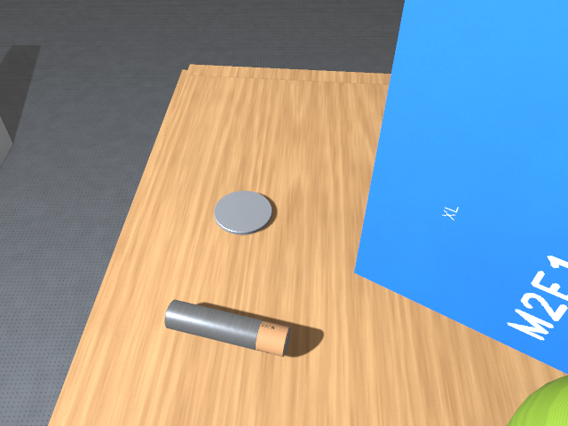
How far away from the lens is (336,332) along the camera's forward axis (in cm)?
18.9

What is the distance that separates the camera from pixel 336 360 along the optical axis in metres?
0.181

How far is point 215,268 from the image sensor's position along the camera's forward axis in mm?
208

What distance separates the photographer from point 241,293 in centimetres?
20.0

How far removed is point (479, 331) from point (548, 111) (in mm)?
93

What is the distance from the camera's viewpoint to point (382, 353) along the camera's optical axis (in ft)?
0.600

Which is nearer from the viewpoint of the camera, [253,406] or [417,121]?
[417,121]

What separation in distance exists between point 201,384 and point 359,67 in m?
2.621

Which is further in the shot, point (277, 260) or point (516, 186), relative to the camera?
point (277, 260)

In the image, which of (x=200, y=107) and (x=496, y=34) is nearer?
(x=496, y=34)

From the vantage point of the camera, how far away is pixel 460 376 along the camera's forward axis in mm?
177

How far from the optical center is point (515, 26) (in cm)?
11.7

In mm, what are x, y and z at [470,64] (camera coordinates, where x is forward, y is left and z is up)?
(128, -46, 37)

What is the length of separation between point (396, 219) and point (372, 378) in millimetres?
55

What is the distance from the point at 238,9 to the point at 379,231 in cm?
314.2

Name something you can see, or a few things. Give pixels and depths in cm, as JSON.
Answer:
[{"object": "battery", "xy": [228, 327], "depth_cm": 17.8}]

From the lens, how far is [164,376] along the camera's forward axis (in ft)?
0.577

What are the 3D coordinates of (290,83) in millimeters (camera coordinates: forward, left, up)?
(302, -4, 76)
